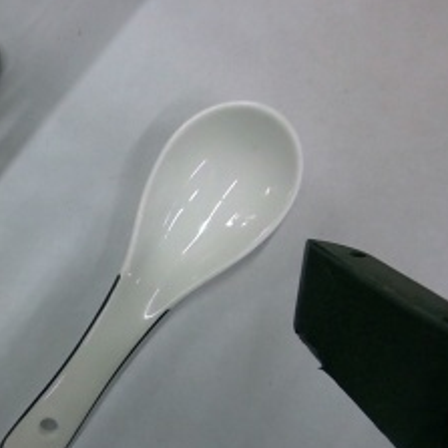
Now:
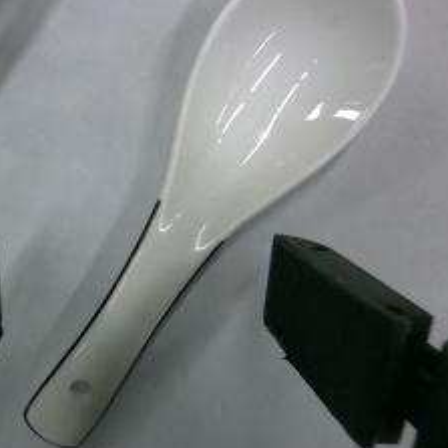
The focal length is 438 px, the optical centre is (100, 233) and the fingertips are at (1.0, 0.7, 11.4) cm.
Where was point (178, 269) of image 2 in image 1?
[131, 331]
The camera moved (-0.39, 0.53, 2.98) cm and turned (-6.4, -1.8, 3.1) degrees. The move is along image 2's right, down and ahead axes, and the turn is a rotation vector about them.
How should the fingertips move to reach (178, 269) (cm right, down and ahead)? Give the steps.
In image 1: (131, 331)
Lens distortion: small
Without the rotation = (131, 331) rotated by (6.4, 1.8, -3.1) degrees = (148, 279)
Shift in x = 148 − 178 = -30 px
Pixels from centre = 148 − 100 = 48 px
Depth = (focal length × move right − pixels from centre × move ahead) / shift = (438 × (-0.39) − 48 × 2.98) / (-30) = (-170.82 − 143.04) / (-30) = -313.86 / (-30) = 10.5 cm
Right of the camera = (x − centre x) × depth / focal length = (178 − 100) × 10.5 / 438 = 1.9 cm
Down from the camera = (y − centre y) × depth / focal length = (269 − 233) × 10.5 / 438 = 0.9 cm
Offset = (right, down, depth) − fingertips = (1.9, 0.9, 10.5) − (1.0, 0.7, 11.4) = (0.9, 0.2, -0.9) cm
Between the fingers? yes
